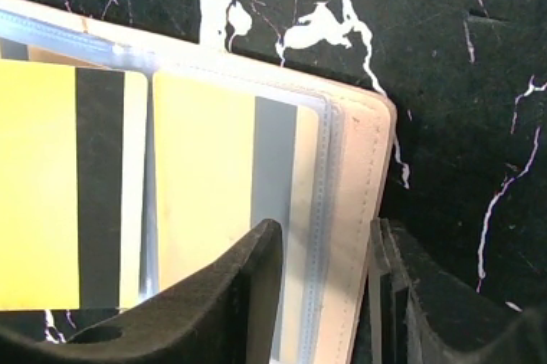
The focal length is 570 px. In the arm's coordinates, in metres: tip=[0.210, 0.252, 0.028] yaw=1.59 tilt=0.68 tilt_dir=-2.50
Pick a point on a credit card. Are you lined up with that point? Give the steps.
Credit card: pixel (24, 182)
Spot straight below the gripper: (336, 218)
Error right in the picture ≈ -0.089 m
Error up in the picture ≈ 0.005 m
Picture right, in the arm's axes = (cos(yaw), sin(yaw)) = (cos(1.59), sin(1.59)) = (-0.019, 1.000)
Picture up, in the arm's axes = (-sin(yaw), cos(yaw)) = (-1.000, -0.019)
Move = error right × picture right + error up × picture up = -0.089 × (-0.019, 1.000) + 0.005 × (-1.000, -0.019) = (-0.003, -0.089) m
Target = tip + move = (0.210, 0.252) + (-0.003, -0.089) = (0.207, 0.163) m
Length of the move = √((-0.003)² + (-0.089)²) = 0.089 m
Lined up (within 0.02 m)? 0.089 ≥ 0.02, so no
